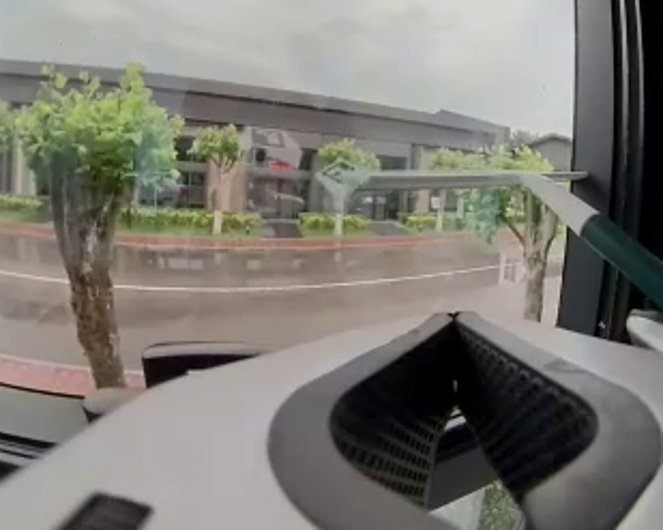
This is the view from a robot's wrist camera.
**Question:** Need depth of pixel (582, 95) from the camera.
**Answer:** About 24.6 centimeters.

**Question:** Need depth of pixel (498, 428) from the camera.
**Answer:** About 8.9 centimeters.

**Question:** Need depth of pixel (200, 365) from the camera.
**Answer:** About 21.2 centimeters.

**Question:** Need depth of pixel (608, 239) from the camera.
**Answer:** About 15.0 centimeters.

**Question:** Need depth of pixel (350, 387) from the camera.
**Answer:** About 7.9 centimeters.

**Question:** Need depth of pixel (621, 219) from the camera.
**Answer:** About 23.6 centimeters.

